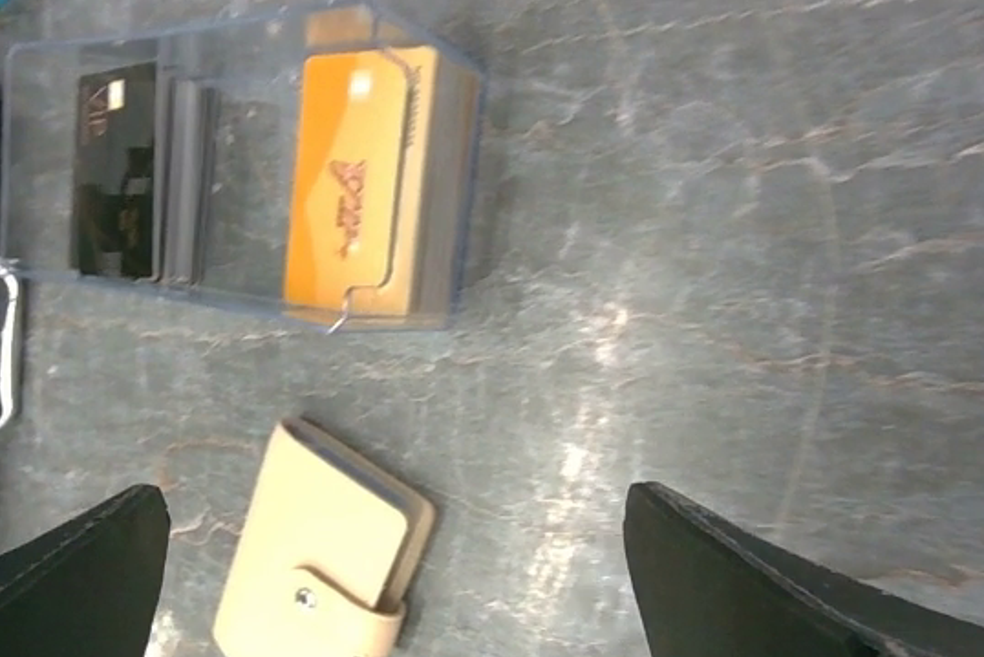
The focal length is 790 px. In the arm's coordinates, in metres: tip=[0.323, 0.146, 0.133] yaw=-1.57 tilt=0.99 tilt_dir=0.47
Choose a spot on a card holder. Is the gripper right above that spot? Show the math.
Card holder: pixel (339, 524)
Spot straight below the gripper: (619, 449)
Gap right in the image ≈ -0.103 m
Gap up in the image ≈ -0.033 m
Image right, in the arm's axes = (cos(yaw), sin(yaw)) = (cos(-1.57), sin(-1.57)) = (0.001, -1.000)
Image up, in the arm's axes = (-sin(yaw), cos(yaw)) = (1.000, 0.001)
Move = gap right × image right + gap up × image up = -0.103 × (0.001, -1.000) + (-0.033) × (1.000, 0.001) = (-0.033, 0.103) m
Goal = tip + move = (0.323, 0.146) + (-0.033, 0.103) = (0.290, 0.249) m
Distance to move = √((-0.033)² + 0.103²) = 0.108 m
Lined up (within 0.02 m)? 0.108 ≥ 0.02, so no
